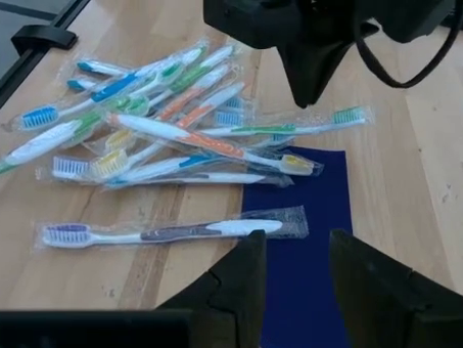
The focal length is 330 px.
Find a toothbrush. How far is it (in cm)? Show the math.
Pixel: (63, 235)
Opposite edges: (42, 236), (277, 231)
Span in pixels = sqrt((277 - 42)**2 + (236 - 231)**2) = 235 px
True span ~ 17.3 cm
Depth = focal length * true span / span in pixels = 330 * 17.3 / 235 = 24.3 cm
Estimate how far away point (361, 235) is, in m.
0.287
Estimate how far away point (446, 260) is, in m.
0.286
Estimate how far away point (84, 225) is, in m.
0.245
